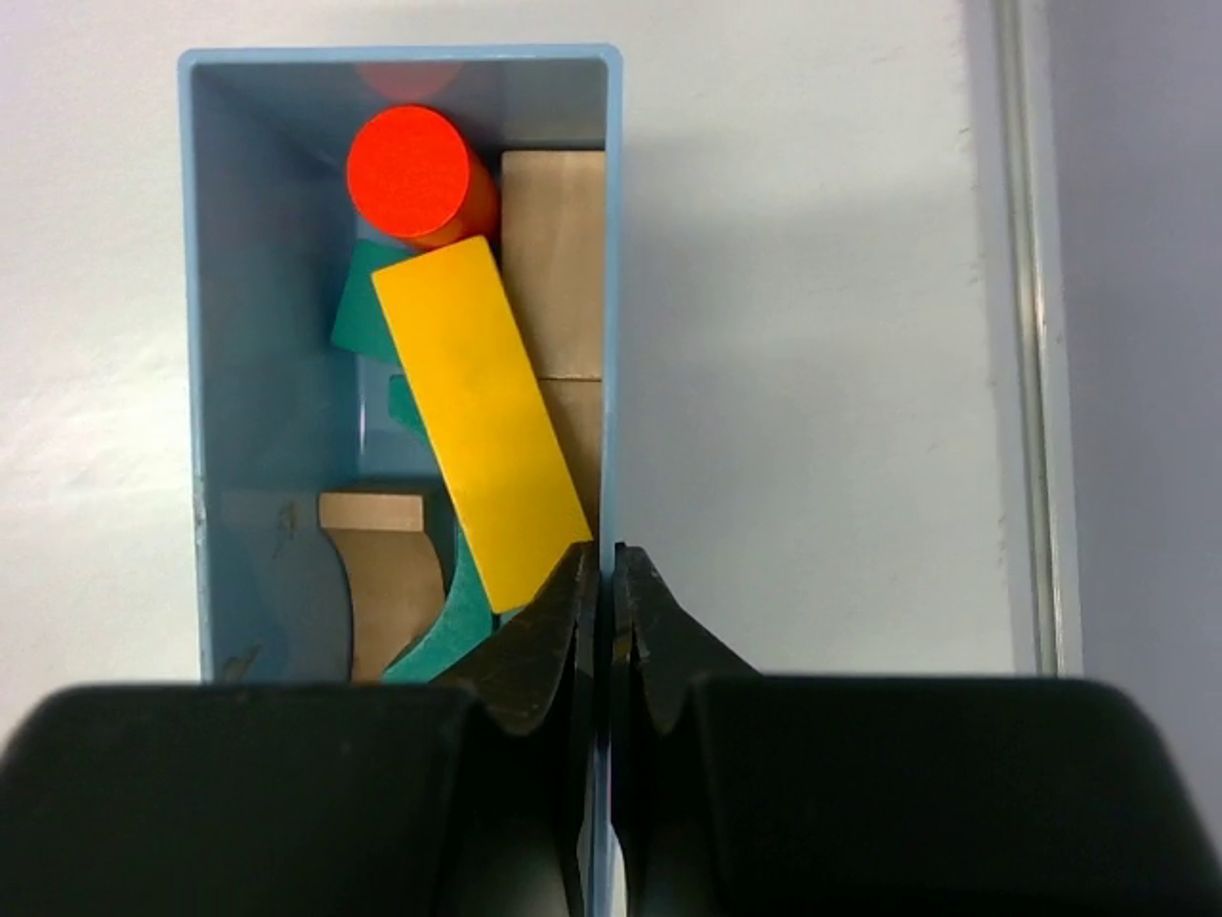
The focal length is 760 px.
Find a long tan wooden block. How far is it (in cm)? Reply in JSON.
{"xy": [554, 190], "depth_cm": 15.6}
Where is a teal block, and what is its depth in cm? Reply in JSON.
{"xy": [358, 329], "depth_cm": 18.2}
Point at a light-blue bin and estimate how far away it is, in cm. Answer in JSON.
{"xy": [291, 421], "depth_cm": 16.5}
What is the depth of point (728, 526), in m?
0.223
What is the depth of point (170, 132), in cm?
18.3
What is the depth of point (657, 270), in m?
0.210
